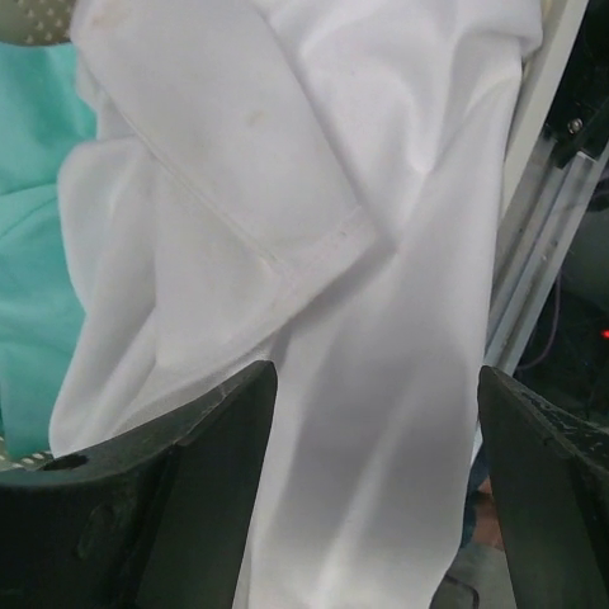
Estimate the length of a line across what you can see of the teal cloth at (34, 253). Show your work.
Real size ≈ 20.6 cm
Opposite edges: (34, 47), (34, 451)
Apparent size = 451 − 47 = 404 px
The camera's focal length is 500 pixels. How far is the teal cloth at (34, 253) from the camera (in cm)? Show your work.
Depth = focal length × real size / apparent size = 500 × 20.6 / 404 = 25.5 cm
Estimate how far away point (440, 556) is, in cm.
19.9
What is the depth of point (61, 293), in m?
0.227
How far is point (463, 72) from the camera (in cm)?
20.1
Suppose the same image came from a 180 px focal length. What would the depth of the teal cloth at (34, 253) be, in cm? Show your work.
Depth = focal length × real size / apparent size = 180 × 20.6 / 404 = 9.2 cm
